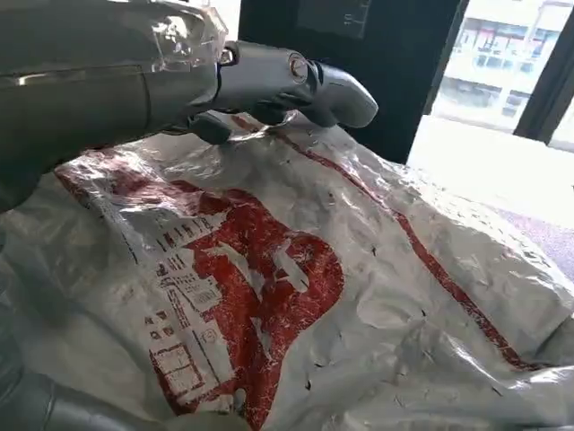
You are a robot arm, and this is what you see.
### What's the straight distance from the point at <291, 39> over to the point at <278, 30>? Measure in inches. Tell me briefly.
Estimated: 0.5 inches.

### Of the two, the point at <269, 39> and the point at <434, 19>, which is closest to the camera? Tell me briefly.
Should be the point at <434, 19>.

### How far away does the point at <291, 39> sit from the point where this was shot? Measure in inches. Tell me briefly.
Maybe 11.4 inches.

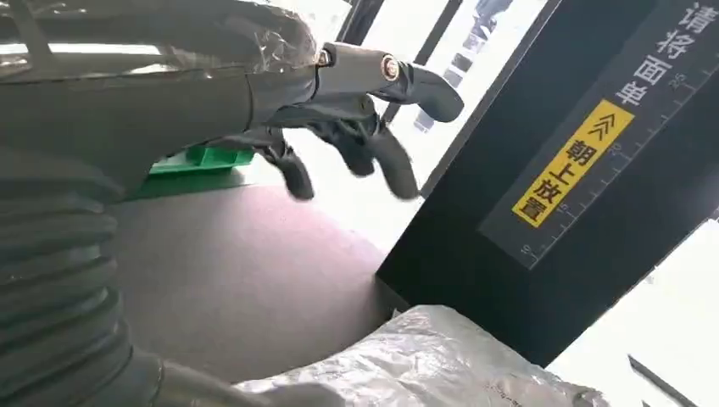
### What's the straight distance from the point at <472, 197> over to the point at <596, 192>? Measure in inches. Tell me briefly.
Estimated: 3.2 inches.

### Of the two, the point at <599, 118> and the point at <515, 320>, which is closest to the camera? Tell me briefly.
Should be the point at <599, 118>.

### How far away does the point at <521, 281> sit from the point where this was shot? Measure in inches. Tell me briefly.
Maybe 10.4 inches.

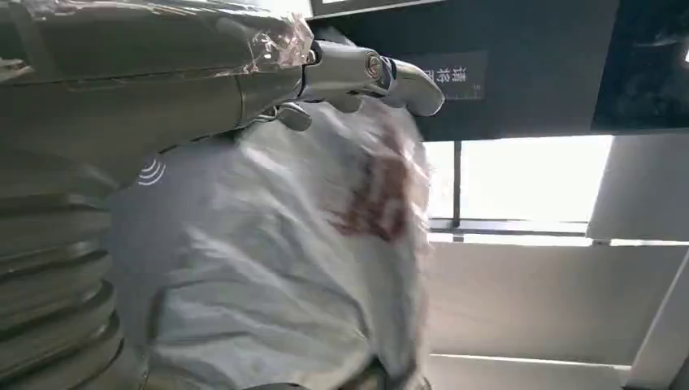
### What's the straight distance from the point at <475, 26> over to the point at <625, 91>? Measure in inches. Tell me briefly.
Estimated: 6.1 inches.

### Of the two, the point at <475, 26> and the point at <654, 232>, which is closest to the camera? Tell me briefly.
Should be the point at <475, 26>.

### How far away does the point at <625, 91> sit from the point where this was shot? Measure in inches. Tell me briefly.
Maybe 12.8 inches.

